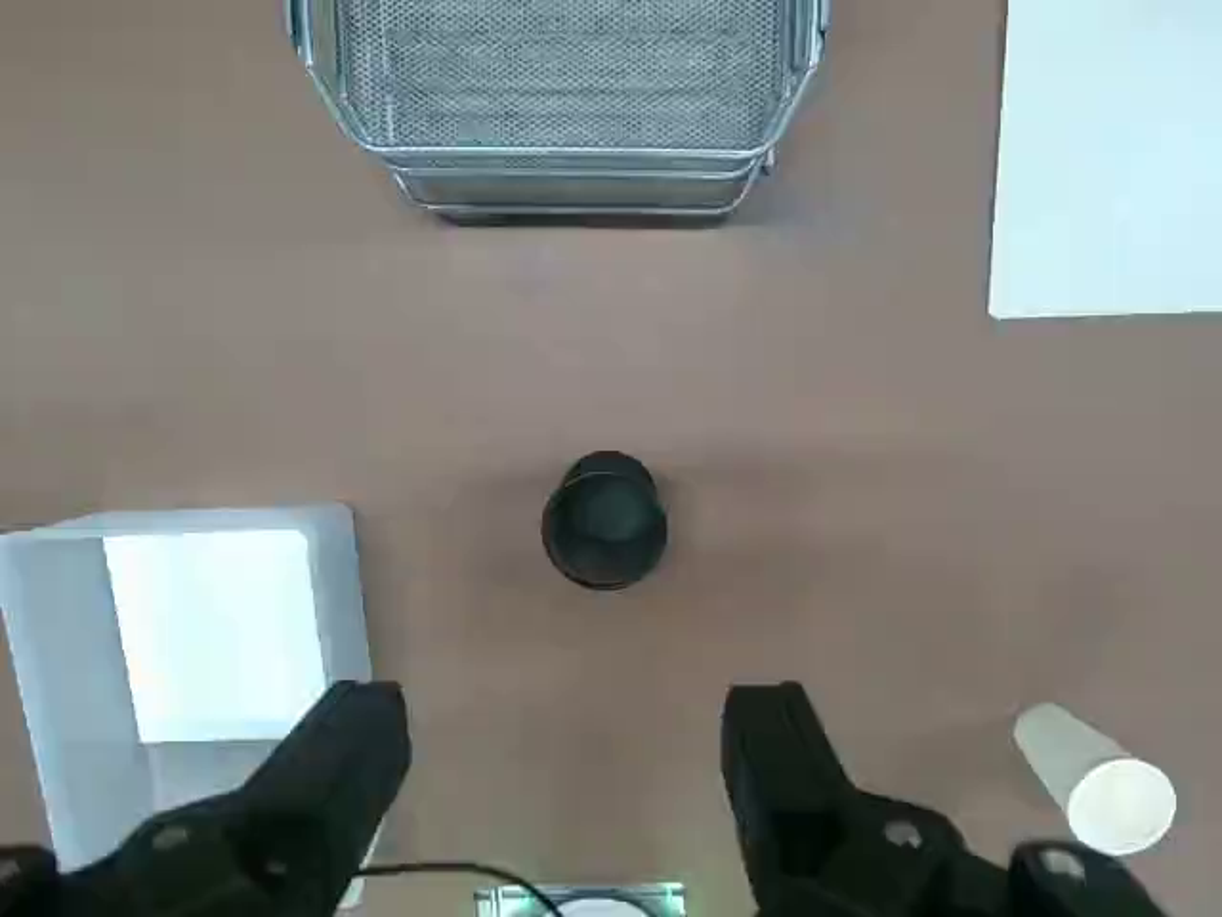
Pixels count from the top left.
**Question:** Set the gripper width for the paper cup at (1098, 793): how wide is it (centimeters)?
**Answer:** about 6.9cm

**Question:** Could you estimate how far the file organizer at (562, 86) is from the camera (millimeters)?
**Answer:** about 550mm

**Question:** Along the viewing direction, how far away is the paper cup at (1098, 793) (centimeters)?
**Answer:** about 55.2cm

